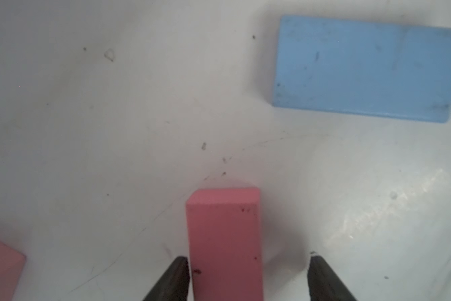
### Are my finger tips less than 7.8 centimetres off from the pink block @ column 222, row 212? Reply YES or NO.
YES

